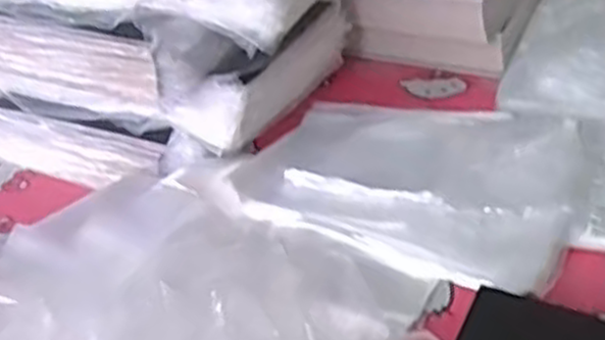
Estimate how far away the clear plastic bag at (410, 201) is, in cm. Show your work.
Edges: (234, 187), (591, 205)
True span ≈ 37.1 cm
Apparent span = sqrt((591 - 234)^2 + (205 - 187)^2) = 357 px
Focal length ≈ 800 px
Distance from the camera = focal length * true span / apparent span = 800 * 37.1 / 357 = 83.1 cm
